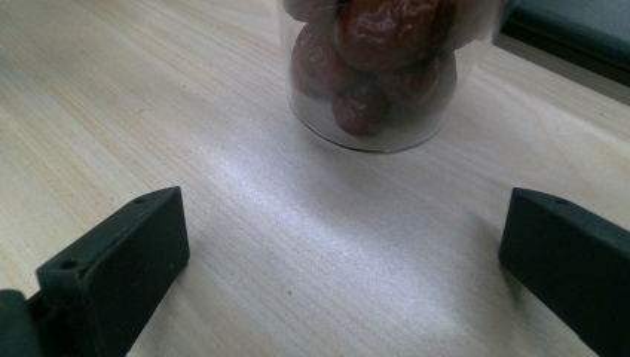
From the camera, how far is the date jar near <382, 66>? Roughly 8 centimetres
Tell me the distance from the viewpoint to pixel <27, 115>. Roughly 12 centimetres
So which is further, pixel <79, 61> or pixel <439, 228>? Pixel <79, 61>
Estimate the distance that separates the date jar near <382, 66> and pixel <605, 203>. Roughly 9 centimetres
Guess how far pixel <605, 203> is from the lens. Roughly 10 centimetres
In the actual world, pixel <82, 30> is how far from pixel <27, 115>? Roughly 5 centimetres
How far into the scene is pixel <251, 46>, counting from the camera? Roughly 14 centimetres
